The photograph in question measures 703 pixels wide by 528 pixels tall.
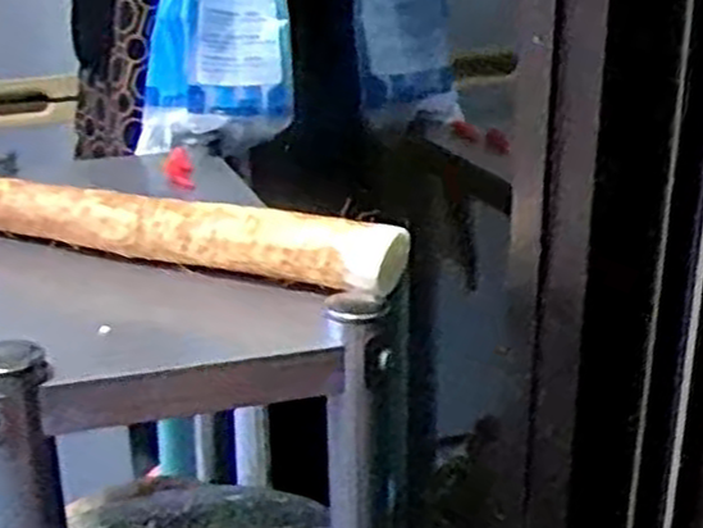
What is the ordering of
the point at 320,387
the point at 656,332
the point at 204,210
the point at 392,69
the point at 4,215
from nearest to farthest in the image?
the point at 656,332
the point at 320,387
the point at 204,210
the point at 4,215
the point at 392,69

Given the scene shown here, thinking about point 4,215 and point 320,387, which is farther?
point 4,215

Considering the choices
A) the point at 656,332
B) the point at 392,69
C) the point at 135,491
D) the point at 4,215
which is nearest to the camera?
the point at 656,332

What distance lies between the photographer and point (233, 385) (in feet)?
1.488

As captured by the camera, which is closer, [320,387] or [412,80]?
[320,387]

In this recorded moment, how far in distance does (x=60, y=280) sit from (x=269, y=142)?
273 millimetres

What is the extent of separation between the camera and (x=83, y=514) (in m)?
0.632

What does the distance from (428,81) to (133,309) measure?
0.362 meters

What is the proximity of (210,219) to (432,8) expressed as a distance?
14.34 inches

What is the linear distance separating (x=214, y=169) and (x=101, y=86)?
14.4 centimetres

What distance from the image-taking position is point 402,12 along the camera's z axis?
0.792 meters

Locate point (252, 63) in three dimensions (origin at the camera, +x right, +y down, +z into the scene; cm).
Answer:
(-7.7, -15.7, 75.5)

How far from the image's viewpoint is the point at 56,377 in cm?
41.9

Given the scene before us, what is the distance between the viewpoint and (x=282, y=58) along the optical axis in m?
0.761

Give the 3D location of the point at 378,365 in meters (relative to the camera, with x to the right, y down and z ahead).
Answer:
(0.013, 0.050, 0.472)

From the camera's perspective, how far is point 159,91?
0.773 m

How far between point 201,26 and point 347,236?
31.4 cm

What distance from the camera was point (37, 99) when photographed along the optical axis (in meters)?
1.356

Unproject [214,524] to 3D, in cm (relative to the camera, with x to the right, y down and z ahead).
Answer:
(-8.9, 16.9, 62.6)

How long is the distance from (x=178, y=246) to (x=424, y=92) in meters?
0.364

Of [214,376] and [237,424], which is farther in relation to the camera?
[237,424]

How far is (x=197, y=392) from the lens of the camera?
450 mm

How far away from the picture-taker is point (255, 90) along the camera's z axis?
2.472ft
